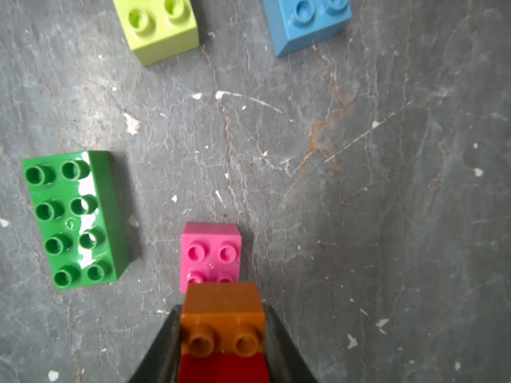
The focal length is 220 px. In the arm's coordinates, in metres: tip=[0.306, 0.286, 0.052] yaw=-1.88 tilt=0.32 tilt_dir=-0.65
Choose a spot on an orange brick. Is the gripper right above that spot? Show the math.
Orange brick: at (223, 316)
Going straight down, the gripper lands at: (227, 315)
Error right in the image ≈ -0.003 m
Error up in the image ≈ 0.010 m
Image right, in the arm's axes = (cos(yaw), sin(yaw)) = (cos(-1.88), sin(-1.88)) = (-0.304, -0.953)
Image up, in the arm's axes = (-sin(yaw), cos(yaw)) = (0.953, -0.304)
Move = error right × image right + error up × image up = -0.003 × (-0.304, -0.953) + 0.010 × (0.953, -0.304) = (0.010, 0.000) m
New position = tip + move = (0.306, 0.286) + (0.010, 0.000) = (0.316, 0.286) m
Distance to move = √(0.010² + 0.000²) = 0.010 m
Lined up (within 0.02 m)? 0.010 < 0.02, so yes
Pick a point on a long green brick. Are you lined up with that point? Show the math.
Long green brick: at (69, 181)
Going straight down, the gripper lands at: (227, 315)
Error right in the image ≈ -0.075 m
Error up in the image ≈ 0.053 m
Image right, in the arm's axes = (cos(yaw), sin(yaw)) = (cos(-1.88), sin(-1.88)) = (-0.304, -0.953)
Image up, in the arm's axes = (-sin(yaw), cos(yaw)) = (0.953, -0.304)
Move = error right × image right + error up × image up = -0.075 × (-0.304, -0.953) + 0.053 × (0.953, -0.304) = (0.073, 0.055) m
New position = tip + move = (0.306, 0.286) + (0.073, 0.055) = (0.379, 0.341) m
Distance to move = √(0.073² + 0.055²) = 0.091 m
Lined up (within 0.02 m)? 0.091 ≥ 0.02, so no
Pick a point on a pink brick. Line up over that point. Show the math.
Pink brick: at (210, 251)
Going straight down, the gripper lands at: (227, 315)
Error right in the image ≈ -0.007 m
Error up in the image ≈ 0.019 m
Image right, in the arm's axes = (cos(yaw), sin(yaw)) = (cos(-1.88), sin(-1.88)) = (-0.304, -0.953)
Image up, in the arm's axes = (-sin(yaw), cos(yaw)) = (0.953, -0.304)
Move = error right × image right + error up × image up = -0.007 × (-0.304, -0.953) + 0.019 × (0.953, -0.304) = (0.020, 0.001) m
New position = tip + move = (0.306, 0.286) + (0.020, 0.001) = (0.326, 0.287) m
Distance to move = √(0.020² + 0.001²) = 0.02002 m
Lined up before moving (within 0.02 m)? 0.02002 ≥ 0.02, so no
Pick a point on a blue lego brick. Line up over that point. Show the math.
Blue lego brick: at (302, 21)
Going straight down, the gripper lands at: (227, 315)
Error right in the image ≈ 0.035 m
Error up in the image ≈ 0.121 m
Image right, in the arm's axes = (cos(yaw), sin(yaw)) = (cos(-1.88), sin(-1.88)) = (-0.304, -0.953)
Image up, in the arm's axes = (-sin(yaw), cos(yaw)) = (0.953, -0.304)
Move = error right × image right + error up × image up = 0.035 × (-0.304, -0.953) + 0.121 × (0.953, -0.304) = (0.105, -0.070) m
New position = tip + move = (0.306, 0.286) + (0.105, -0.070) = (0.411, 0.216) m
Distance to move = √(0.105² + (-0.070)²) = 0.126 m
Lined up before moving (within 0.02 m)? 0.126 ≥ 0.02, so no
